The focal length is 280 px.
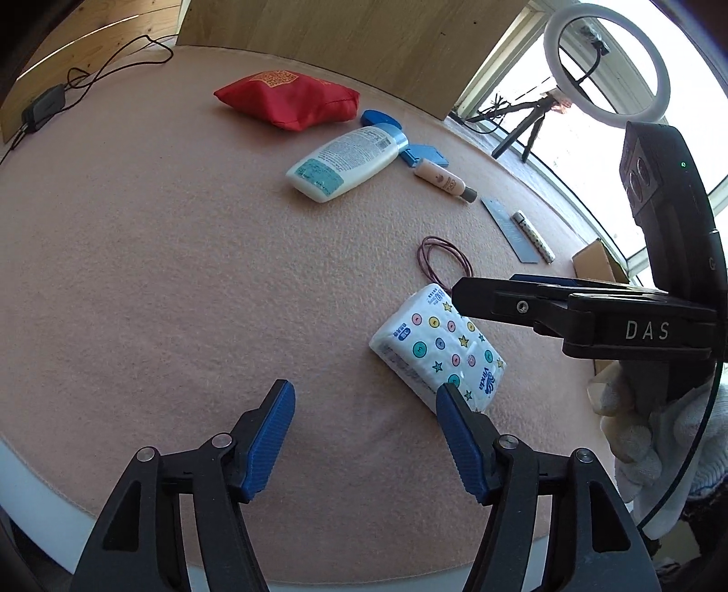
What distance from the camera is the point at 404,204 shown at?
23.0 cm

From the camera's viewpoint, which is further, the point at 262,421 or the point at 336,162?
the point at 336,162

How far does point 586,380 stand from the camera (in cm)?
25.1

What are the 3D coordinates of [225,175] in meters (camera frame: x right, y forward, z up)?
(-0.101, 0.167, 0.098)

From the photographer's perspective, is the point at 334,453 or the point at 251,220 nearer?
the point at 334,453

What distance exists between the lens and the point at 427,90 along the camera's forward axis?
359mm

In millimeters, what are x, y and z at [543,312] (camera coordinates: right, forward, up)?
(66, 89, -1)

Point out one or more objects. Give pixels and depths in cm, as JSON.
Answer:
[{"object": "mat", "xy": [159, 273], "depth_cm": 12.2}]

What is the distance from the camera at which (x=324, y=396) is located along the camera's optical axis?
0.443 feet

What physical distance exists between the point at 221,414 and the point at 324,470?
5.5cm

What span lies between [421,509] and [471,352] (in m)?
0.095

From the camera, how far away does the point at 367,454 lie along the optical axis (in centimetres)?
13.0

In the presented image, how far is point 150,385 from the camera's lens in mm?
100

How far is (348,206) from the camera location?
0.657 ft

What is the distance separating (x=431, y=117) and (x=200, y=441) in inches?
20.67

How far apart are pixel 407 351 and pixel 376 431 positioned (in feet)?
0.150

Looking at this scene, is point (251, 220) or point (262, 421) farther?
point (251, 220)

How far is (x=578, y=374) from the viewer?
9.71 inches
